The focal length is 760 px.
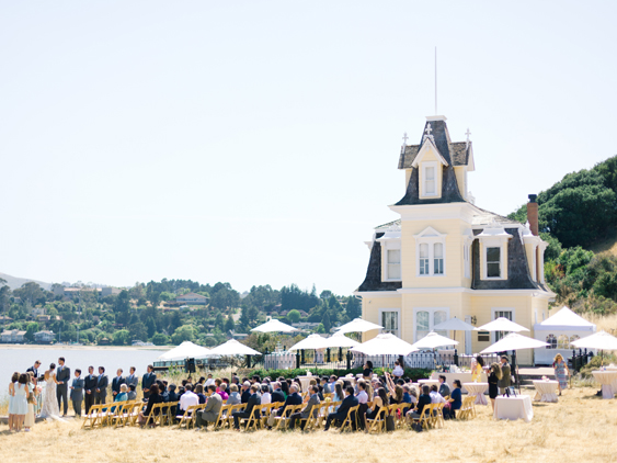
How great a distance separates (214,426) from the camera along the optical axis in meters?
20.6

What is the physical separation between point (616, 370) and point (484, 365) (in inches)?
229

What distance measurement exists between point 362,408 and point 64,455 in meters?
7.55

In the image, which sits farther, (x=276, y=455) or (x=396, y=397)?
(x=396, y=397)

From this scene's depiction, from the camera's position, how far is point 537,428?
19424mm

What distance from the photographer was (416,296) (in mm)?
35712

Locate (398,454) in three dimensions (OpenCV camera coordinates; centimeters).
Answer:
(194, 481, 1639)

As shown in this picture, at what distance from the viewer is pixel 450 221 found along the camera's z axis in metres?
35.5

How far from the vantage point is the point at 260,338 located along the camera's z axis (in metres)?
43.9

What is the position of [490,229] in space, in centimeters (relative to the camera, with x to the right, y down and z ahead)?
(888, -8, 3726)

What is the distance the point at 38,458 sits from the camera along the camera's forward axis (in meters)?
16.7

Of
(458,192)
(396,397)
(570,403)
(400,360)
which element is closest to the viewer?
(396,397)

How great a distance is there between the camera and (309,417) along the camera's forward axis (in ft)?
65.8

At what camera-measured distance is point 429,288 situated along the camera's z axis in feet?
116

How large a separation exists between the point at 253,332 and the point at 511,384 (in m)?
18.7

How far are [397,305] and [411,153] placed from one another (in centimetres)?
761

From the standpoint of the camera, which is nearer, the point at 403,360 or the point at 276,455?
the point at 276,455

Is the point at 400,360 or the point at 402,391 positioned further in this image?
the point at 400,360

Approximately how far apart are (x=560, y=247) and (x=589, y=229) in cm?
874

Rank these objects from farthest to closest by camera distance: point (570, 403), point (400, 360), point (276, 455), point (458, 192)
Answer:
point (458, 192)
point (400, 360)
point (570, 403)
point (276, 455)

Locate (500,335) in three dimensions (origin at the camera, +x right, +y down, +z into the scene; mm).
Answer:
(9012, 4867, 35826)

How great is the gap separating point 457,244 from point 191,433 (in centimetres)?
1894

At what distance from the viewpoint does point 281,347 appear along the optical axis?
1762 inches
